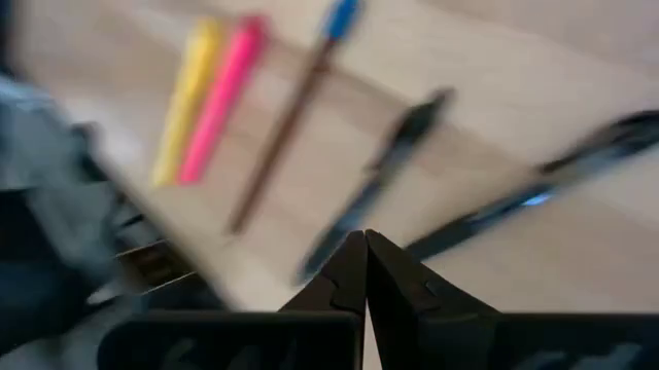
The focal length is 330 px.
How far is the point at (477, 126) from me, looking through this camera? No need to be exact. Write numbers in words.

Fifteen centimetres

Compute the depth of the point at (432, 51) in camera coordinates. No need to be exact. Write numbers in words.

Sixteen centimetres

Could you check which is nearer to the camera, the point at (315, 66) or the point at (570, 233)?

The point at (570, 233)

what is distance of the point at (622, 175) to the camera
No need to be exact. Write numbers in words.

Thirteen centimetres

Give me the depth of the point at (271, 88). No need to be exact. Write numbers in words.

Twenty-one centimetres

